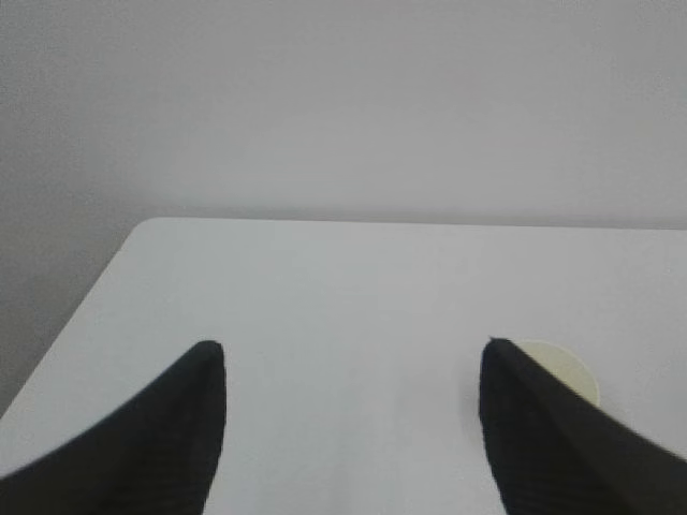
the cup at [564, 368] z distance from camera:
15.2 inches
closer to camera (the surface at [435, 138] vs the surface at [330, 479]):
the surface at [330, 479]
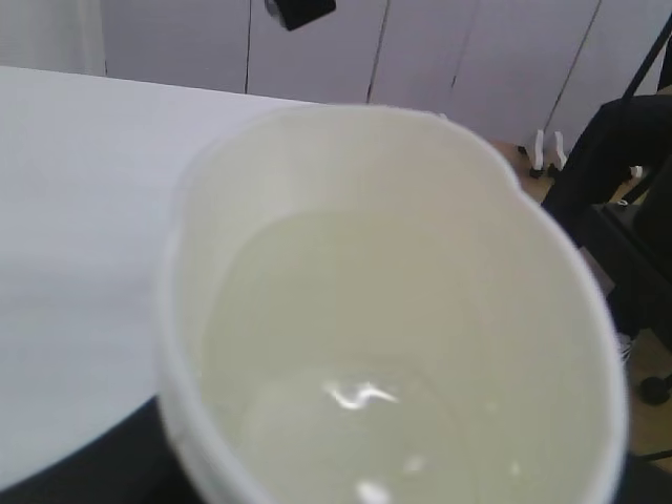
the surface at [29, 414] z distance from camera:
7.4 inches
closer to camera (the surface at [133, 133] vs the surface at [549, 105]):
the surface at [133, 133]
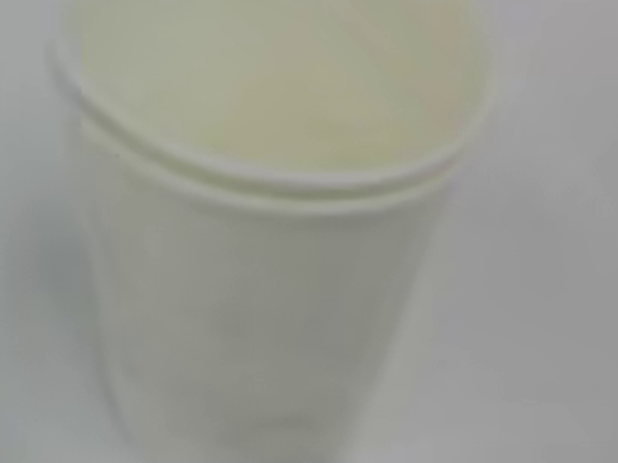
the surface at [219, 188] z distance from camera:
6.8 inches
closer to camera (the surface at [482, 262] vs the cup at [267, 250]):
the cup at [267, 250]
